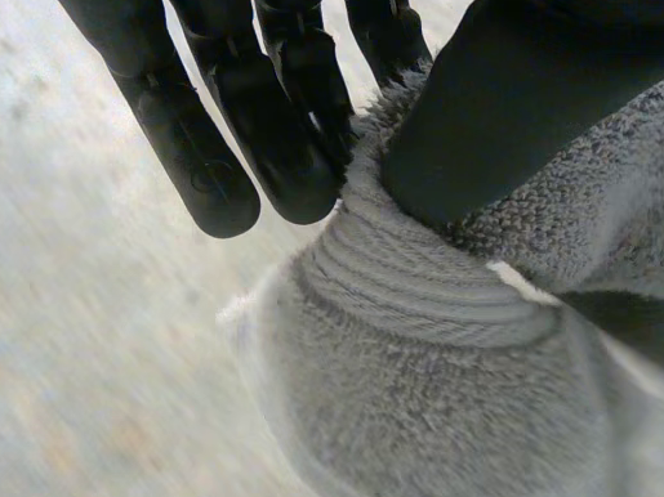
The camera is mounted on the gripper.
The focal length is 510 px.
camera-to-spot at pixel [237, 388] distance:
0.51 m
camera depth of the spot at pixel [154, 282]:
0.53 m
deeper of the spot at pixel [152, 179] and the spot at pixel [159, 429]:
the spot at pixel [152, 179]
camera-to-spot at pixel [217, 285] distance:
0.54 m
the spot at pixel [103, 125] range from camera:
0.58 m
the spot at pixel [103, 125] / the spot at pixel [237, 388] distance:
0.33 m
